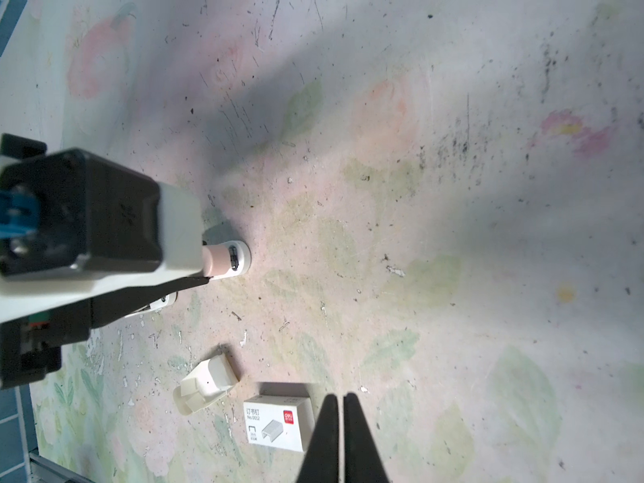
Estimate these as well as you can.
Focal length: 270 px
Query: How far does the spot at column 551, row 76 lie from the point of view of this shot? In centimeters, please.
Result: Close to 12.2 cm.
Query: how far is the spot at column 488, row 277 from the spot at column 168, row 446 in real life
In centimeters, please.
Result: Roughly 36.4 cm.
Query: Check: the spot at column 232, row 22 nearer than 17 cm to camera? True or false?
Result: False.
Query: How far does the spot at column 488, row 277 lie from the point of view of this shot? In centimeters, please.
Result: The depth is 13.7 cm.
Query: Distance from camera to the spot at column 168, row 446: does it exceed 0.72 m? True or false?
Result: False.
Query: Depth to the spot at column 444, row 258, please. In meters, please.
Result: The camera is 0.148 m from the spot at column 444, row 258.
